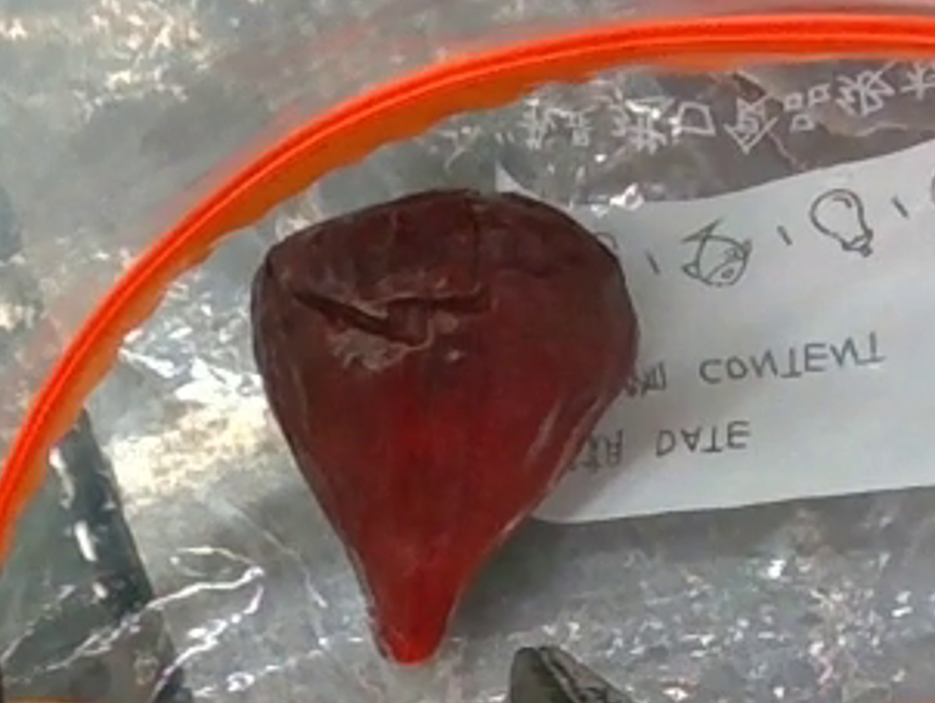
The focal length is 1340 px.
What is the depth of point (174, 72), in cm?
22.1
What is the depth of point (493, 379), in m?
0.168
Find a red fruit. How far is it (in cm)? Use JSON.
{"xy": [444, 317], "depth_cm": 16.7}
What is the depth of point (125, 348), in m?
0.217
